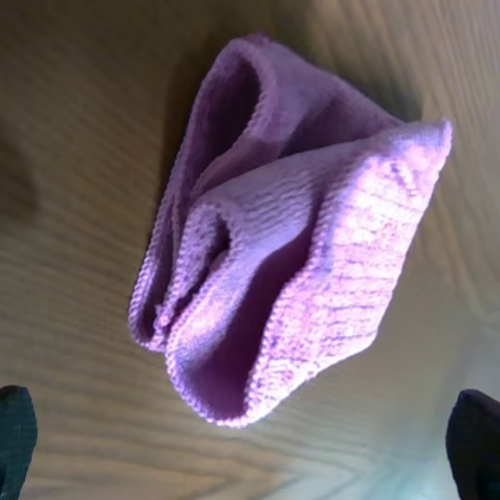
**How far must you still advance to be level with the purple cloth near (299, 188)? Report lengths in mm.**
Roughly 54mm

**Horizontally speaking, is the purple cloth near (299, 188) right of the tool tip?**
Yes

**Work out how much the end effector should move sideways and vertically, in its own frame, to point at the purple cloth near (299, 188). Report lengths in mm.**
Right: 19mm, up: 31mm

